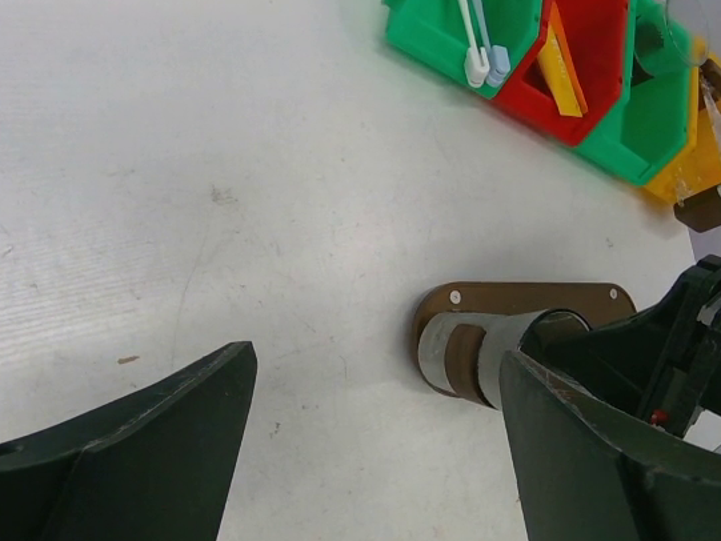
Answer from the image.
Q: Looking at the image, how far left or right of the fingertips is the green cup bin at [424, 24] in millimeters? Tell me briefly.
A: Something like 26 millimeters right.
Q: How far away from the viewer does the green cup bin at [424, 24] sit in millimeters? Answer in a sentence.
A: The camera is 435 millimeters from the green cup bin at [424, 24].
